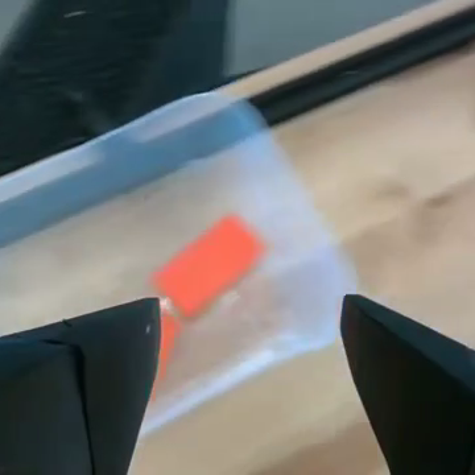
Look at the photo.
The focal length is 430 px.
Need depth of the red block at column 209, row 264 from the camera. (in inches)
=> 9.6 inches
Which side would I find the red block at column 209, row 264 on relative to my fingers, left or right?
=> Left
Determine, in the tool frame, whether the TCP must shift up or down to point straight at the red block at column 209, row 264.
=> Down
